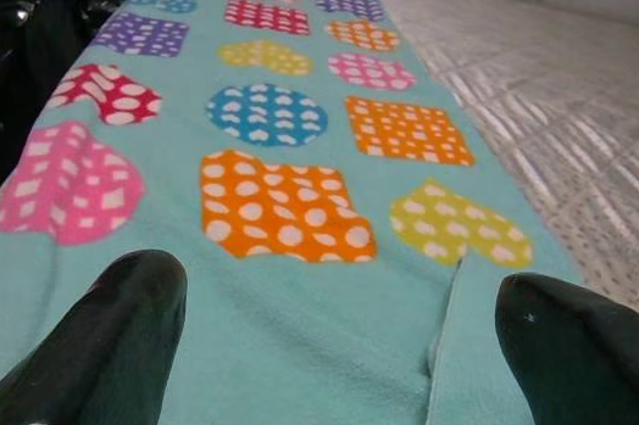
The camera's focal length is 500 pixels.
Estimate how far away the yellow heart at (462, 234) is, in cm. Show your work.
True size ≈ 12.1 cm
Edge pixels: (396, 201), (525, 266)
Size in pixels = sqrt((525 - 396)^2 + (266 - 201)^2) = 144 px
Distance from the camera = focal length * true size / size in pixels = 500 * 12.1 / 144 = 42.0 cm
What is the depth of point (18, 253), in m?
0.307
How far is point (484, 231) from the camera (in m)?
0.434
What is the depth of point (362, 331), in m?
0.313
